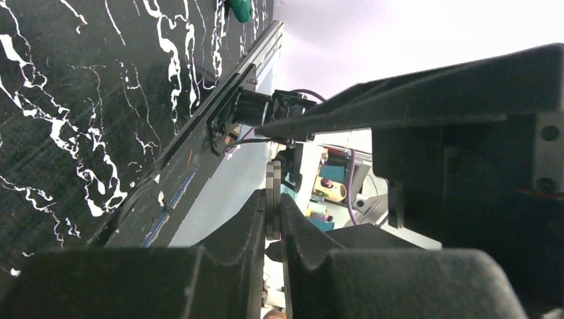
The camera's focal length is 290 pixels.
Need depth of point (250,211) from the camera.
I'd estimate 11.1 centimeters.
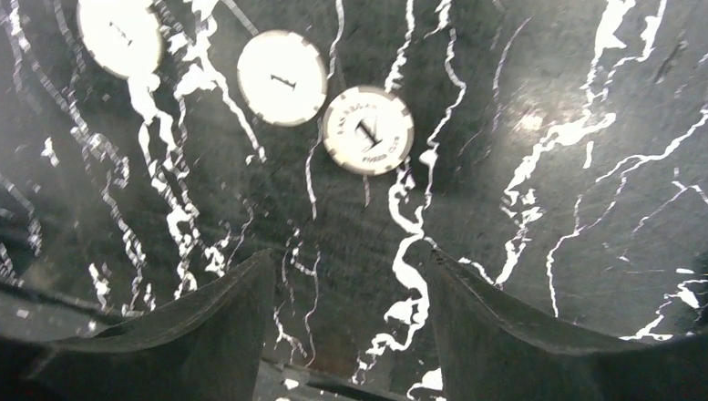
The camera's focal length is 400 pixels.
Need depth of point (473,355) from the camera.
I'd estimate 9.1 centimeters.
